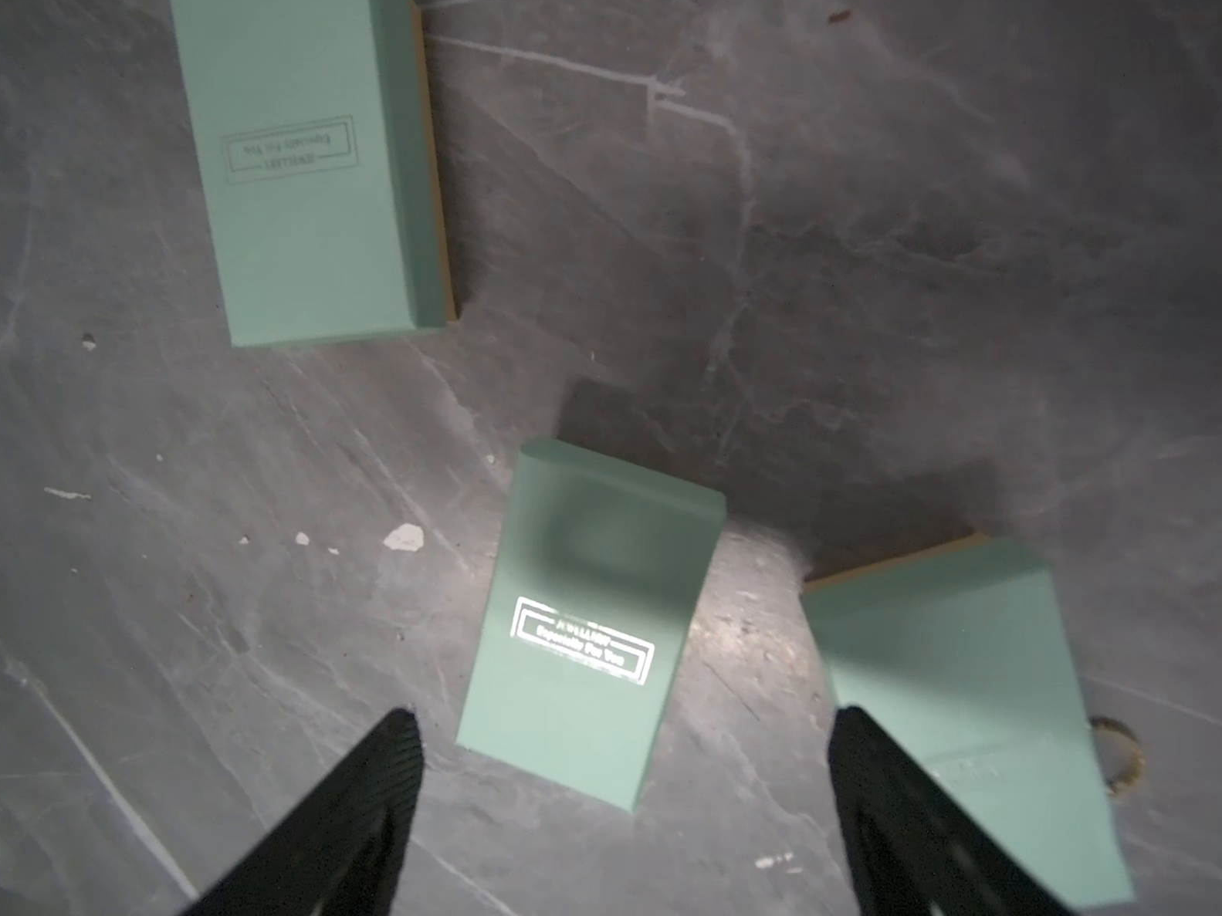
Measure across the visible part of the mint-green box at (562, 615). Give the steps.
True size ≈ 4.8 cm
Endpoints: (490, 593), (681, 652)
Size in pixels = √((681 − 490)² + (652 − 593)²) = 200 px
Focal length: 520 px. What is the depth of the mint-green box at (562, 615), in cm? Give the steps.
Distance from the camera = focal length × true size ÷ size in pixels = 520 × 4.8 ÷ 200 = 12.5 cm
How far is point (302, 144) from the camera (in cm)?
11.8
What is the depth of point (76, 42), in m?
0.153
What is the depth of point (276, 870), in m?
0.061
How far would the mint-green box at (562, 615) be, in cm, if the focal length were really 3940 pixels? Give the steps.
Distance from the camera = focal length × true size ÷ size in pixels = 3940 × 4.8 ÷ 200 = 94.6 cm
